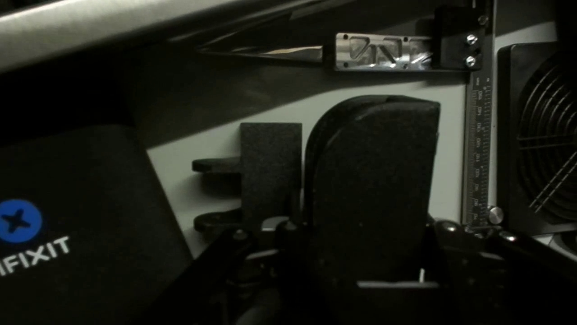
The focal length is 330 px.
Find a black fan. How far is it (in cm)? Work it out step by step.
Pixel: (538, 104)
Edges: (537, 43), (537, 234)
Span in the image = 234 − 43 = 191 px
Physical span ≈ 12.5 cm
Depth = focal length × physical span ÷ span in the image = 330 × 12.5 ÷ 191 = 21.6 cm
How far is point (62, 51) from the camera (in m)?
0.119
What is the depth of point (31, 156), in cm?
15.5
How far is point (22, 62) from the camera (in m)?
0.118
